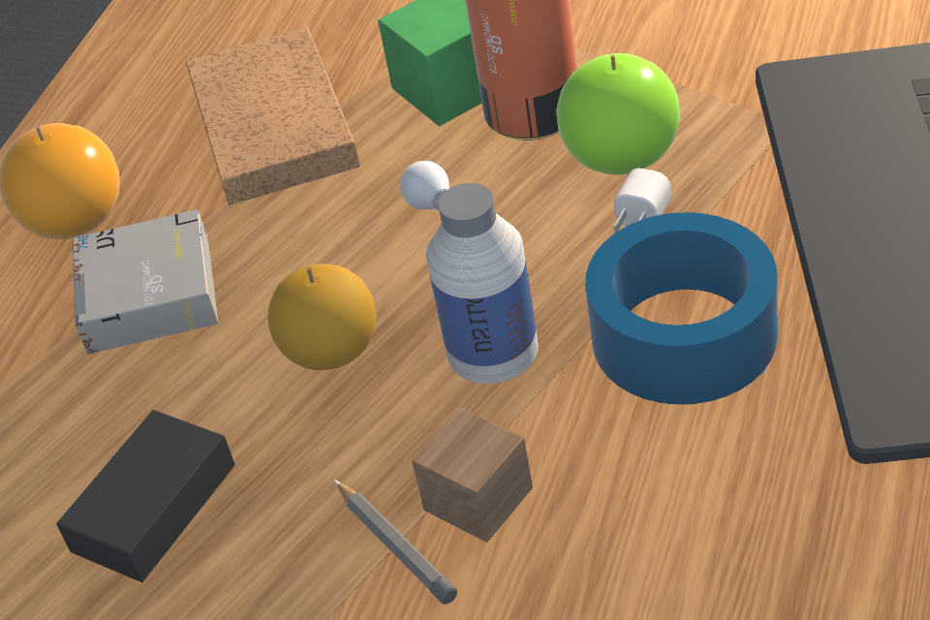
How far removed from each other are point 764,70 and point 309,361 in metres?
0.38

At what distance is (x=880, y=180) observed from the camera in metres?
1.02

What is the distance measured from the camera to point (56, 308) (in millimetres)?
1057

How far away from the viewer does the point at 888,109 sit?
1064 mm

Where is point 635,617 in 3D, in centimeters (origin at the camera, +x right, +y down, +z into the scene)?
(8.6, 15.4, 83.4)

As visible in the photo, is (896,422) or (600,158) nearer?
(896,422)

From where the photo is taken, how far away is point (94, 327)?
100.8cm

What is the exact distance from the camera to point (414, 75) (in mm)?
1124

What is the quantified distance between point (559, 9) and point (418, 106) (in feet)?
0.47

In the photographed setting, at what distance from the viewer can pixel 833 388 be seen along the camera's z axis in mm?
914

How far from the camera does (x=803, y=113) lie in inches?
42.25

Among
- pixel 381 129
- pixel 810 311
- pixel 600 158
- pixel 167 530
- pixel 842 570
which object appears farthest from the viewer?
pixel 381 129

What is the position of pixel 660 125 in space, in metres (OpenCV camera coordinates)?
(0.121, -0.114, 1.030)

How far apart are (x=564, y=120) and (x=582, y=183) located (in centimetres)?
4.9

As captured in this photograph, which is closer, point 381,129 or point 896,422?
point 896,422

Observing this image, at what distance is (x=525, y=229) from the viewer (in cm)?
104.9

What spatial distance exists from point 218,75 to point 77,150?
0.484 ft
